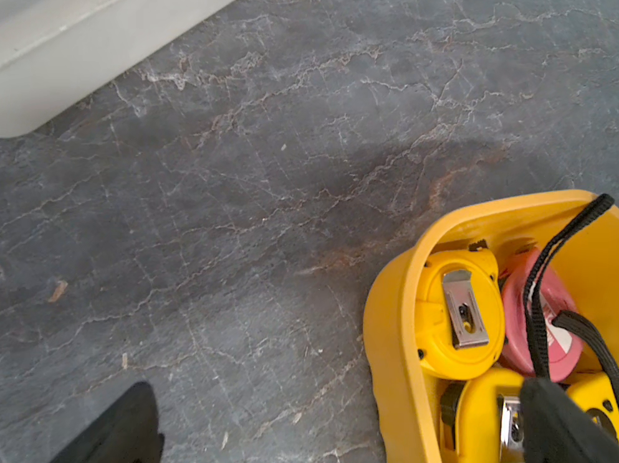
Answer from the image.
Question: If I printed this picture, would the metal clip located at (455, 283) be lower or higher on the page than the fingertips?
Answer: higher

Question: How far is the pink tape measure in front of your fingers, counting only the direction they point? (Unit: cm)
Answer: about 12.5 centimetres

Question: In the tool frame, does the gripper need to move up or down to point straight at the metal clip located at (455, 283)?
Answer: down

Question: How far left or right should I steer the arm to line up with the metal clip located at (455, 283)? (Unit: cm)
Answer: 6.1 centimetres to the right

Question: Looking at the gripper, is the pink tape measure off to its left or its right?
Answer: right

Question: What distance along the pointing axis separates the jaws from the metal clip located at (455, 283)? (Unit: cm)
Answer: about 10.3 centimetres

